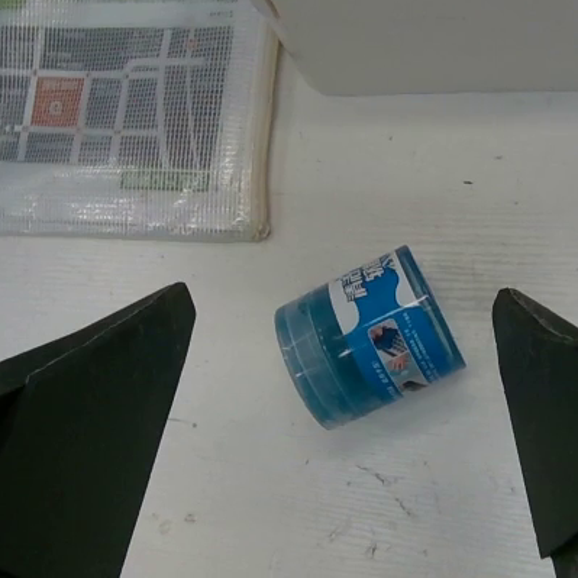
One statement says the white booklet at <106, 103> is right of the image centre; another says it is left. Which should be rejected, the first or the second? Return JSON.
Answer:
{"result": "the first"}
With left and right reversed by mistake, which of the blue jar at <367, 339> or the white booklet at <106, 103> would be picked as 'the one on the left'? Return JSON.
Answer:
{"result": "the blue jar"}
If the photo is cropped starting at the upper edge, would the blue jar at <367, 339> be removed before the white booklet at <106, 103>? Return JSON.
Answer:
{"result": "no"}
